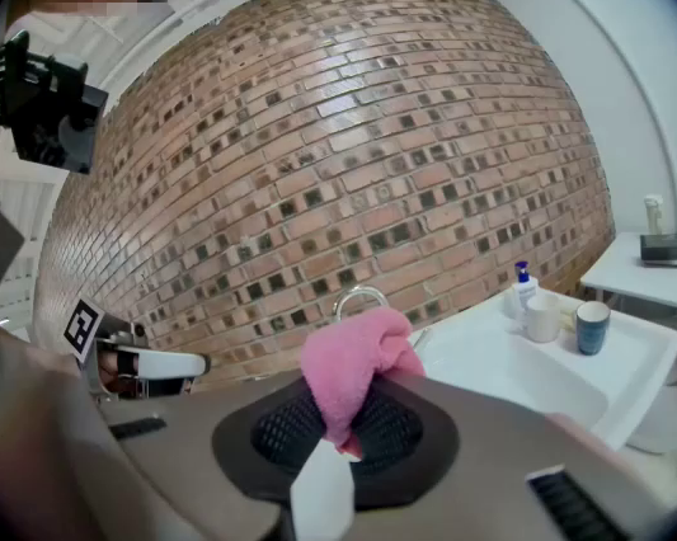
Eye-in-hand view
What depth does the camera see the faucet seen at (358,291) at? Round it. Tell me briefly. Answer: 45 cm or so.
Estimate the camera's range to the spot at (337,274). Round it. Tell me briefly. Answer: 54 cm or so.
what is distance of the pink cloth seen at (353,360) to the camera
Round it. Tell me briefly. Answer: I'd say 8 cm.
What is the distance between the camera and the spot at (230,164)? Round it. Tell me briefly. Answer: It's 50 cm away.
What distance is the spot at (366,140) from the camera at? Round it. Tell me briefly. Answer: Estimated at 47 cm.
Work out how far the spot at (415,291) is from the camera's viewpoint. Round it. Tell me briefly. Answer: Roughly 53 cm.
